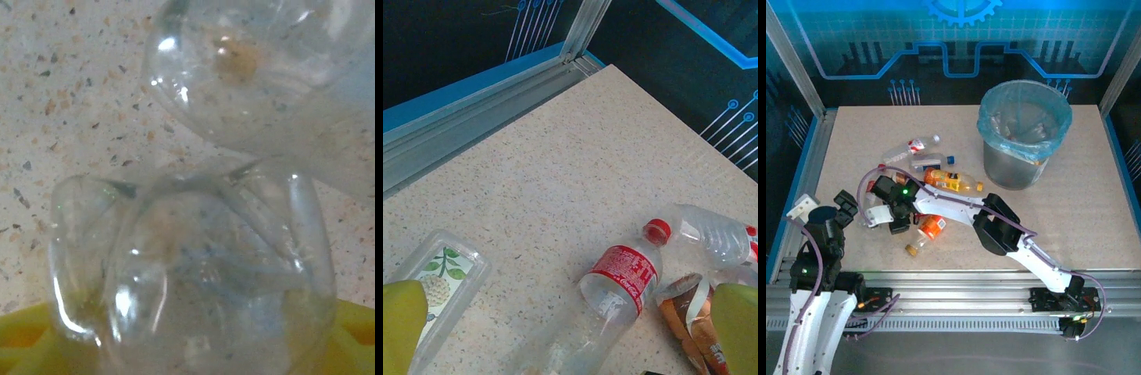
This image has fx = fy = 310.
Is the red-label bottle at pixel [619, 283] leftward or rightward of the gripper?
Right.
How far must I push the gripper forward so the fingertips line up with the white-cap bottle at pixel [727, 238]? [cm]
Approx. 24.1 cm.
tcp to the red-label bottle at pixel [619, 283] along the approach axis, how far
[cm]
Approx. 13.6 cm.
